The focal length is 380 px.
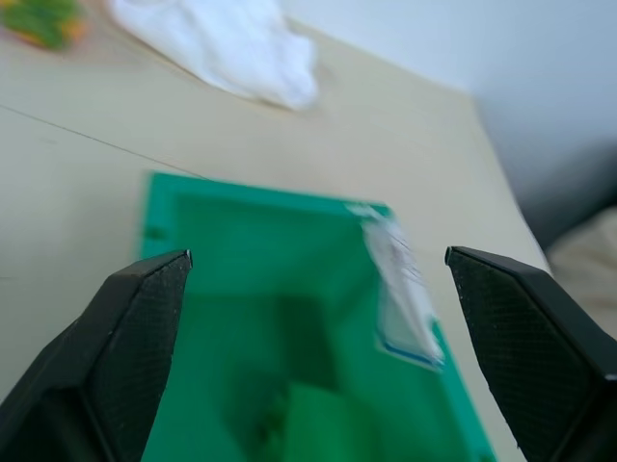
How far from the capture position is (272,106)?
1.338ft

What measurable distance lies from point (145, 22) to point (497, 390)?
41.6cm

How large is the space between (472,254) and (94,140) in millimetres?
290

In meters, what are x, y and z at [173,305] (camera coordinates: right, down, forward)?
(-0.031, 0.018, 0.089)

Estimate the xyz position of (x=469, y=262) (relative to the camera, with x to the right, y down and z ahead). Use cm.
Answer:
(4.0, 0.8, 9.0)

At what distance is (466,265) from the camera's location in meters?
0.092

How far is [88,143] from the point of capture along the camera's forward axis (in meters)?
0.283

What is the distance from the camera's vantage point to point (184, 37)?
1.265 ft

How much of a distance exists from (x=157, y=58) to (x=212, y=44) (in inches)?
2.31

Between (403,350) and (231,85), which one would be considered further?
(231,85)

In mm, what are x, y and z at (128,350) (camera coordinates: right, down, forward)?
(-30, 21, 64)

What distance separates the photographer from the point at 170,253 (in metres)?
0.099

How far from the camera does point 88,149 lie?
0.279 m

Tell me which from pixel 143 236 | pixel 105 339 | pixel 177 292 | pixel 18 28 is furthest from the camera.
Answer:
pixel 18 28

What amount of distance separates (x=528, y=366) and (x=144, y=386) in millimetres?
72

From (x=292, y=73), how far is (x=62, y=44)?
0.234 m

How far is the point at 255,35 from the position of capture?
0.434 metres

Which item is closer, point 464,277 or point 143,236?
point 464,277

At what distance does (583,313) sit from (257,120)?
0.352 m

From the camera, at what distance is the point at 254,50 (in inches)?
16.68

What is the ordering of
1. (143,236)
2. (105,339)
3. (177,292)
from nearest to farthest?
1. (105,339)
2. (177,292)
3. (143,236)

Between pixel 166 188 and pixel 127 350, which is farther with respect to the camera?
pixel 166 188

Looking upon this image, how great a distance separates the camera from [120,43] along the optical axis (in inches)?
14.79
